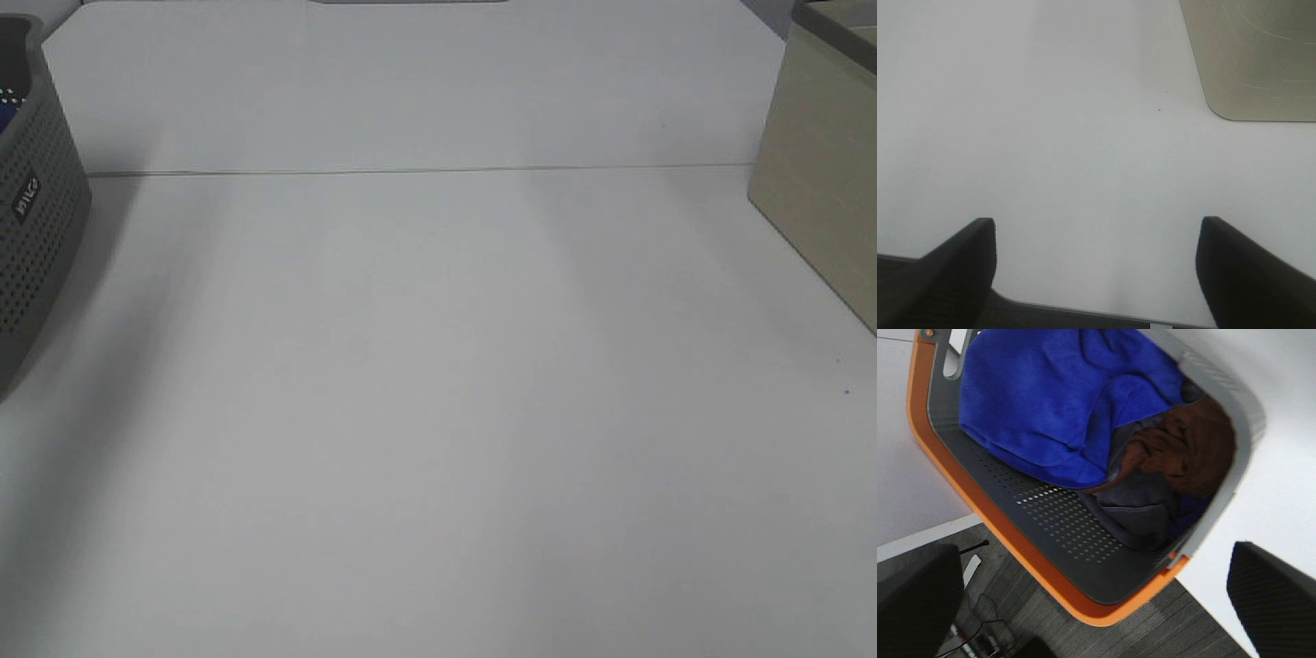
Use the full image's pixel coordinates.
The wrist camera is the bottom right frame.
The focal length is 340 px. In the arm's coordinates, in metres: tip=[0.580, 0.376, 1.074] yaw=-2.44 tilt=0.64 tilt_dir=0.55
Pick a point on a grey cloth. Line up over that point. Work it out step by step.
Grey cloth: pixel (1140, 514)
Going straight down, the gripper lands at: (1267, 446)
Error right in the image ~ -0.112 m
Error up in the image ~ -0.086 m
Image right, in the arm's axes = (cos(yaw), sin(yaw)) = (cos(-2.44), sin(-2.44)) = (-0.764, -0.645)
Image up, in the arm's axes = (-sin(yaw), cos(yaw)) = (0.645, -0.764)
Move = error right * image right + error up * image up = -0.112 * (-0.764, -0.645) + (-0.086) * (0.645, -0.764) = (0.030, 0.138) m
Goal = tip + move = (0.580, 0.376) + (0.030, 0.138) = (0.610, 0.514) m
Length of the move = sqrt(0.030**2 + 0.138**2) = 0.141 m
Lined up before moving (within 0.02 m)? 0.141 >= 0.02, so no
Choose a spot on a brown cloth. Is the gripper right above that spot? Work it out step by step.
Brown cloth: pixel (1189, 445)
Going straight down, the gripper lands at: (1267, 446)
Error right in the image ~ -0.074 m
Error up in the image ~ -0.003 m
Image right, in the arm's axes = (cos(yaw), sin(yaw)) = (cos(-2.44), sin(-2.44)) = (-0.764, -0.645)
Image up, in the arm's axes = (-sin(yaw), cos(yaw)) = (0.645, -0.764)
Move = error right * image right + error up * image up = -0.074 * (-0.764, -0.645) + (-0.003) * (0.645, -0.764) = (0.055, 0.050) m
Goal = tip + move = (0.580, 0.376) + (0.055, 0.050) = (0.635, 0.426) m
Length of the move = sqrt(0.055**2 + 0.050**2) = 0.074 m
Lined up (within 0.02 m)? 0.074 >= 0.02, so no
